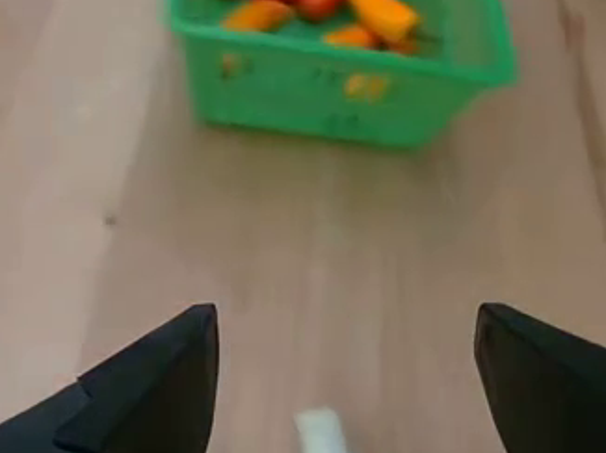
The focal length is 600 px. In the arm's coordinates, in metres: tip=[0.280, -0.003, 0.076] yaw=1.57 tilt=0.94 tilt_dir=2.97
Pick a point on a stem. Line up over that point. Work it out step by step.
Stem: pixel (320, 433)
Going straight down, the gripper lands at: (270, 450)
Offset right in the picture: about 0.013 m
Offset up in the picture: about 0.003 m
Picture right, in the arm's axes = (cos(yaw), sin(yaw)) = (cos(1.57), sin(1.57)) = (0.001, 1.000)
Picture up, in the arm's axes = (-sin(yaw), cos(yaw)) = (-1.000, 0.001)
Move = offset right * picture right + offset up * picture up = 0.013 * (0.001, 1.000) + 0.003 * (-1.000, 0.001) = (-0.003, 0.013) m
Target = tip + move = (0.280, -0.003) + (-0.003, 0.013) = (0.277, 0.010) m
Distance to move = sqrt((-0.003)^2 + 0.013^2) = 0.013 m
Lined up to begin with (within 0.02 m)? 0.013 < 0.02, so yes
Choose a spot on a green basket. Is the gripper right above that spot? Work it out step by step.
Green basket: pixel (276, 82)
Going straight down, the gripper lands at: (270, 450)
Offset right in the picture: about -0.008 m
Offset up in the picture: about 0.106 m
Picture right, in the arm's axes = (cos(yaw), sin(yaw)) = (cos(1.57), sin(1.57)) = (0.001, 1.000)
Picture up, in the arm's axes = (-sin(yaw), cos(yaw)) = (-1.000, 0.001)
Move = offset right * picture right + offset up * picture up = -0.008 * (0.001, 1.000) + 0.106 * (-1.000, 0.001) = (-0.106, -0.008) m
Target = tip + move = (0.280, -0.003) + (-0.106, -0.008) = (0.174, -0.011) m
Distance to move = sqrt((-0.106)^2 + (-0.008)^2) = 0.106 m
Lined up (within 0.02 m)? 0.106 >= 0.02, so no
